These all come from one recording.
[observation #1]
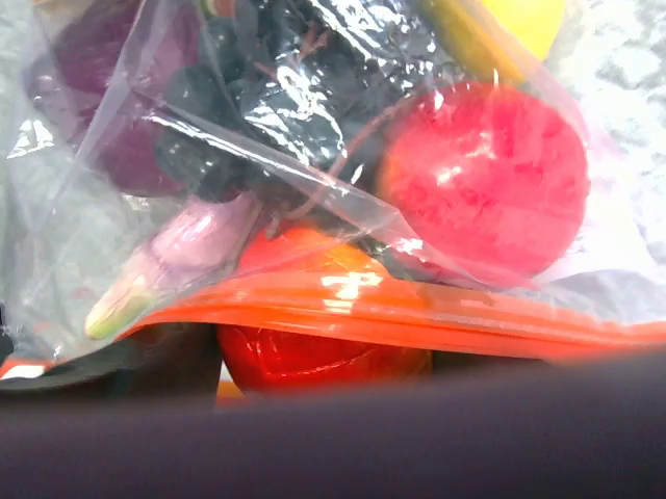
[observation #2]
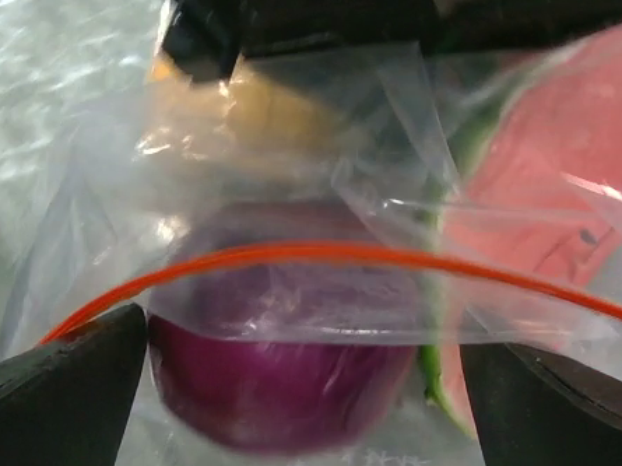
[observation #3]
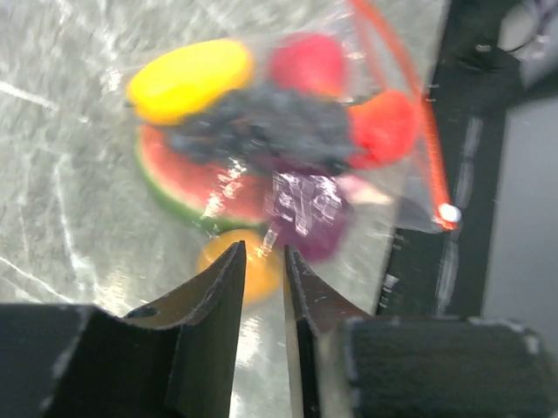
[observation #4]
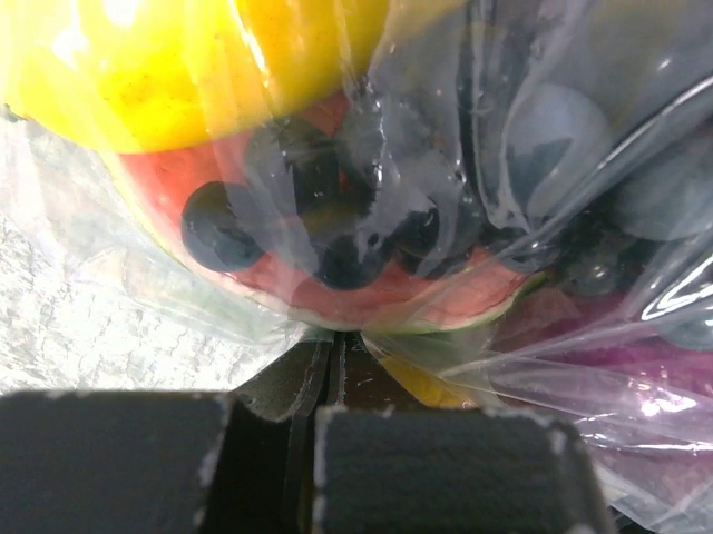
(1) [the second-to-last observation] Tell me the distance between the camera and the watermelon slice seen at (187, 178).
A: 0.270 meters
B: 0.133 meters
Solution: A
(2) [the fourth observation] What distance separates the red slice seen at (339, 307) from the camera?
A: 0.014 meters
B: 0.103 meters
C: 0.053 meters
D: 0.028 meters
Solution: B
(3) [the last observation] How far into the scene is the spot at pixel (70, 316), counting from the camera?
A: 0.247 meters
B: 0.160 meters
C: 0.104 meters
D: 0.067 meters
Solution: B
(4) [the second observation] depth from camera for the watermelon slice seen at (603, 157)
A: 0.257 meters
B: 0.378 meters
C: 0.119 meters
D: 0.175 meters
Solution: D
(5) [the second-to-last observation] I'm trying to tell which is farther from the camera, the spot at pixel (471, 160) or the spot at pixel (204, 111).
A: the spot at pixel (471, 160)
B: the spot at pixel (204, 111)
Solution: A
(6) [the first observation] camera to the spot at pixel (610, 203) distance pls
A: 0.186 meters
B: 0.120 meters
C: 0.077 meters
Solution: A
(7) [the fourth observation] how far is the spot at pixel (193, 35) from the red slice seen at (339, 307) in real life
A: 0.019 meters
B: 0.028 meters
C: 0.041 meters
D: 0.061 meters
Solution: D
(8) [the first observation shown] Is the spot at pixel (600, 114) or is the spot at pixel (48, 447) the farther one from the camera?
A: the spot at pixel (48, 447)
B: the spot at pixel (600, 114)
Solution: B
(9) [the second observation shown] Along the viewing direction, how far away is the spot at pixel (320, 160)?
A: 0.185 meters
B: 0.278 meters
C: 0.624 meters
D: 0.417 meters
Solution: A
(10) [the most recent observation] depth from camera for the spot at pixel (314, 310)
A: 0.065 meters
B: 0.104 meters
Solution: B
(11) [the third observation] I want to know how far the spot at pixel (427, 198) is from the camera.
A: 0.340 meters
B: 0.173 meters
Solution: A
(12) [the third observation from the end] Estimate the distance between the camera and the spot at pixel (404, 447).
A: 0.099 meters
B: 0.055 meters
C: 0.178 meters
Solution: C
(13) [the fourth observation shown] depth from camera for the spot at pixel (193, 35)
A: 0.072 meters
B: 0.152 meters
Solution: A
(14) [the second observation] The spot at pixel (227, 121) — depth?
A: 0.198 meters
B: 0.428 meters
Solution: A
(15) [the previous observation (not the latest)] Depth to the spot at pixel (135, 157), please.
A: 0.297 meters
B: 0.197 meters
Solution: A
